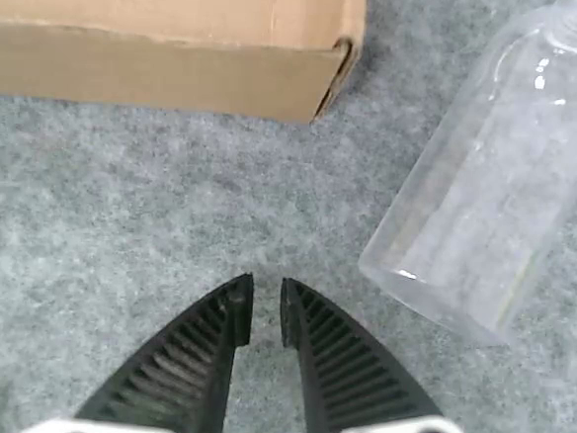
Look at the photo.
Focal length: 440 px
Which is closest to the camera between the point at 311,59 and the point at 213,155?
the point at 311,59
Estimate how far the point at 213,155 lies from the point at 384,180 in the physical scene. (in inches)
2.2 in
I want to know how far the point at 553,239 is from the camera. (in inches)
5.8 in
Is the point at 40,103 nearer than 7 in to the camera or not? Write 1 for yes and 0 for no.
1
